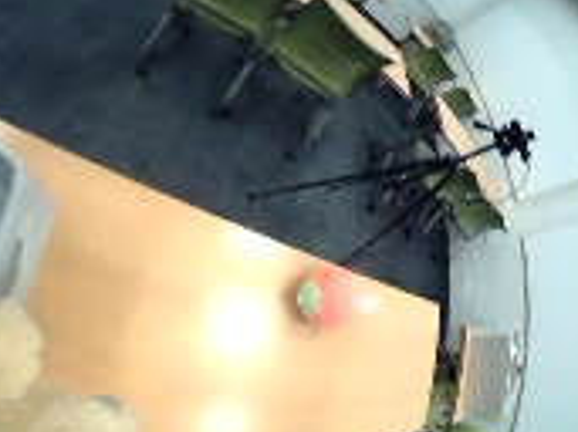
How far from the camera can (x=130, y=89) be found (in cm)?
120.9

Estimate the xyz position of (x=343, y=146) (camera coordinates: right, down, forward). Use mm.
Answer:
(449, -571, 2082)

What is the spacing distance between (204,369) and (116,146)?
1175 millimetres

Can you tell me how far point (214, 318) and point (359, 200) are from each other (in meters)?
1.73

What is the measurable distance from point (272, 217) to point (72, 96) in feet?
4.34

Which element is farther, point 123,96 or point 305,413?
point 123,96

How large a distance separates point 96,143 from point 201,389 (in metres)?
1.23

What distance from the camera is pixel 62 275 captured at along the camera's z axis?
27.6cm

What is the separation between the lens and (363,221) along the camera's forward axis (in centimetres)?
191.2

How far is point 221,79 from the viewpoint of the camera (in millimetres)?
1615

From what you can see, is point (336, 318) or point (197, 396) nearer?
point (197, 396)

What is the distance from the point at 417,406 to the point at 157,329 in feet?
2.95

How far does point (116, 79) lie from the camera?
46.45 inches

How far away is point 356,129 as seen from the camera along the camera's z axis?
7.561ft

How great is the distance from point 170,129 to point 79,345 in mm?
1262

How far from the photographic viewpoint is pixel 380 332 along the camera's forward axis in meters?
0.65

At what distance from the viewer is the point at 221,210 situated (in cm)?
128.6

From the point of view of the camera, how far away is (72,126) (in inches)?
37.88

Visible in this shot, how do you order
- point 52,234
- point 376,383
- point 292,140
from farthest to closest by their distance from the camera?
1. point 292,140
2. point 376,383
3. point 52,234

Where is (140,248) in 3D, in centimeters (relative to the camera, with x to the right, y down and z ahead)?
(-23.9, 4.8, 36.6)

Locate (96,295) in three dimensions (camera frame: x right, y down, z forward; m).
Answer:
(-0.287, 0.115, 0.302)

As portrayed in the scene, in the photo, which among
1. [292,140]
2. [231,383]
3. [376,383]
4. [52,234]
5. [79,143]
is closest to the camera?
[52,234]

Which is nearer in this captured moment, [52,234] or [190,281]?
[52,234]
